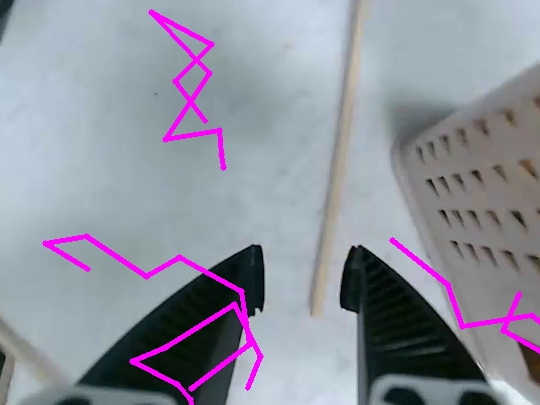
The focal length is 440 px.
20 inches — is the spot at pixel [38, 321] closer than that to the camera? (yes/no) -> yes
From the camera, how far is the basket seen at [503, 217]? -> I'd estimate 5.8 inches.
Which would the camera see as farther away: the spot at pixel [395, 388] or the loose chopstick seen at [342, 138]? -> The loose chopstick seen at [342, 138] is further away.
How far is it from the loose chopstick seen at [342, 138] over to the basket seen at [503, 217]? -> Estimated: 4.0 inches.
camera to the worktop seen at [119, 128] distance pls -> That's 9.2 inches.
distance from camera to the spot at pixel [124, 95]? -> The spot at pixel [124, 95] sits about 9.3 inches away.
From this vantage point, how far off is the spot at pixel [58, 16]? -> About 9.4 inches from the camera.
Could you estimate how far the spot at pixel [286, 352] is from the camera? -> 8.9 inches.
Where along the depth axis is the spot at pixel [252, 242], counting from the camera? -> It's 9.0 inches away.
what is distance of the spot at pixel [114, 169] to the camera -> The camera is 9.2 inches from the spot at pixel [114, 169].
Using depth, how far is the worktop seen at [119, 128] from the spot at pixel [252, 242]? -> They're about 3.6 inches apart.
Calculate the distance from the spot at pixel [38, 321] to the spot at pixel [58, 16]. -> 6.3 inches or so.
